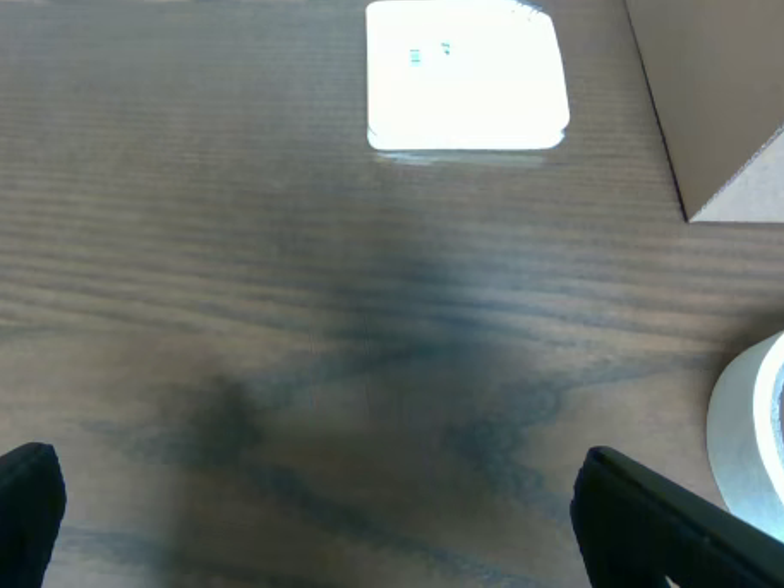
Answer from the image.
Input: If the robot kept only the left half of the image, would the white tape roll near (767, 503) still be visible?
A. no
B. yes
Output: A
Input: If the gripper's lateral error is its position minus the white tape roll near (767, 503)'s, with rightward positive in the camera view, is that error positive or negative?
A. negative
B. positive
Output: A
